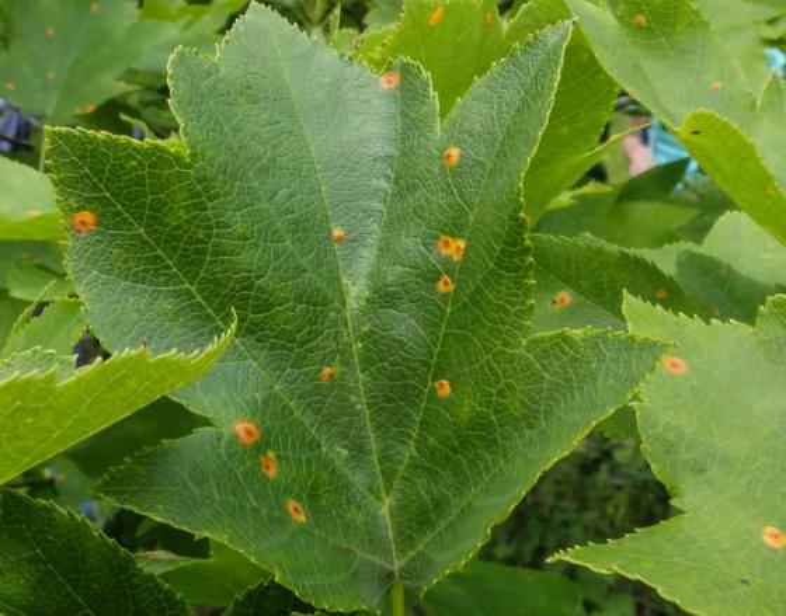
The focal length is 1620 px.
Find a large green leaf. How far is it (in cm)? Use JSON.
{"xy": [340, 309], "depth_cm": 26.7}
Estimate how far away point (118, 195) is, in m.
0.26
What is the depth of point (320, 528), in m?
0.26
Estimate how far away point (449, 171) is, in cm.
26.7
